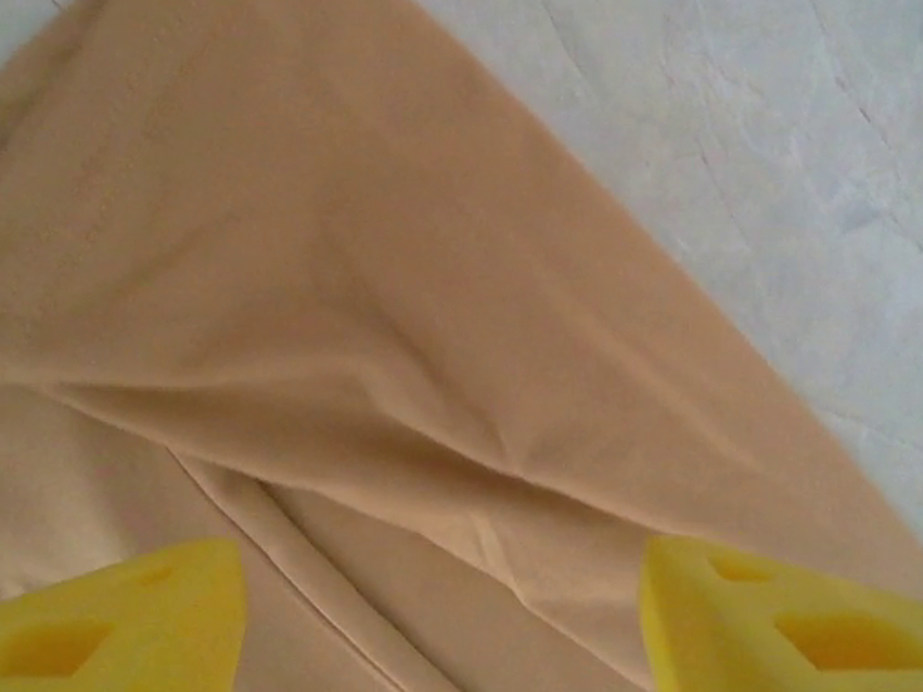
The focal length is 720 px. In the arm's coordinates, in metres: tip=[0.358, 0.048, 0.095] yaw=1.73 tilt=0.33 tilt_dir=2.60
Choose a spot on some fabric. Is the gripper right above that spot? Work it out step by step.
Fabric: pixel (240, 269)
Going straight down, the gripper lands at: (368, 392)
Offset right in the picture ≈ -0.027 m
Offset up in the picture ≈ 0.030 m
Picture right, in the arm's axes = (cos(yaw), sin(yaw)) = (cos(1.73), sin(1.73)) = (-0.159, 0.987)
Picture up, in the arm's axes = (-sin(yaw), cos(yaw)) = (-0.987, -0.159)
Move = offset right × picture right + offset up × picture up = -0.027 × (-0.159, 0.987) + 0.030 × (-0.987, -0.159) = (-0.025, -0.031) m
Target = tip + move = (0.358, 0.048) + (-0.025, -0.031) = (0.333, 0.017) m
Distance to move = √((-0.025)² + (-0.031)²) = 0.040 m
Lined up (within 0.02 m)? 0.040 ≥ 0.02, so no
